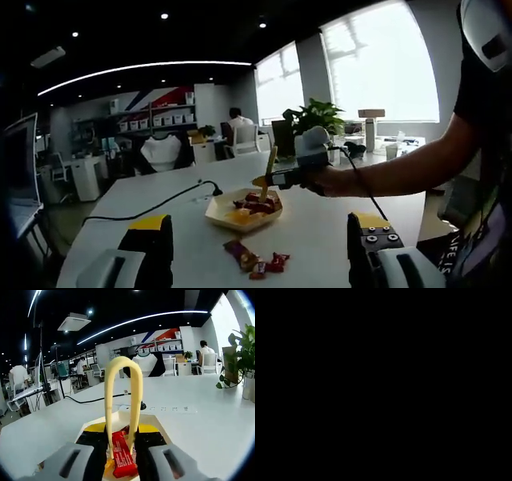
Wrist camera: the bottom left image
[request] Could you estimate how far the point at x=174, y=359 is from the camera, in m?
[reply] Roughly 1.859 meters from the viewpoint.
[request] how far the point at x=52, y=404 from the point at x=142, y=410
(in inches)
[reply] 21.4 inches or so.
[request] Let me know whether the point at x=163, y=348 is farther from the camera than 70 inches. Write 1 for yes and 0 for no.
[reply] 1
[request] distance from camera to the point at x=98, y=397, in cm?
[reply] It's 51.4 centimeters away.
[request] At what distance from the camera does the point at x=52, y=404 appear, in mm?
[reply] Close to 448 millimeters.
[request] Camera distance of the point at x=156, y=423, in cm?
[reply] Roughly 20.7 centimeters from the viewpoint.
